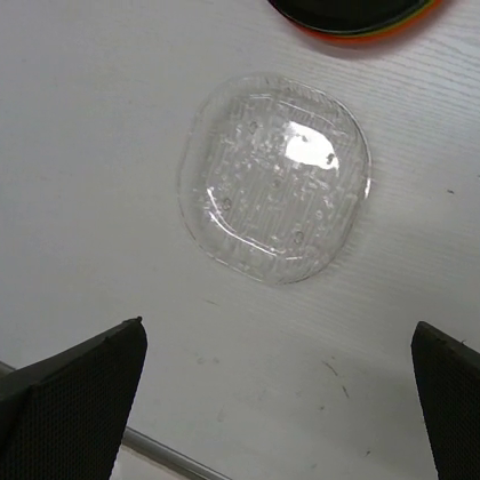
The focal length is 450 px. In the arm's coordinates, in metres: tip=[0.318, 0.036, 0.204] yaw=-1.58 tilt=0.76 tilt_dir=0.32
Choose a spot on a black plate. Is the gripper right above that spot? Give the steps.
Black plate: at (360, 22)
Where the gripper would land: (366, 259)
Error right in the picture: about -0.004 m
Error up in the picture: about 0.154 m
Picture right, in the arm's axes = (cos(yaw), sin(yaw)) = (cos(-1.58), sin(-1.58)) = (-0.009, -1.000)
Picture up, in the arm's axes = (-sin(yaw), cos(yaw)) = (1.000, -0.009)
Move = error right * picture right + error up * picture up = -0.004 * (-0.009, -1.000) + 0.154 * (1.000, -0.009) = (0.154, 0.003) m
Target = tip + move = (0.318, 0.036) + (0.154, 0.003) = (0.472, 0.039) m
Length of the move = sqrt(0.154^2 + 0.003^2) = 0.154 m
Lined up (within 0.02 m)? 0.154 >= 0.02, so no
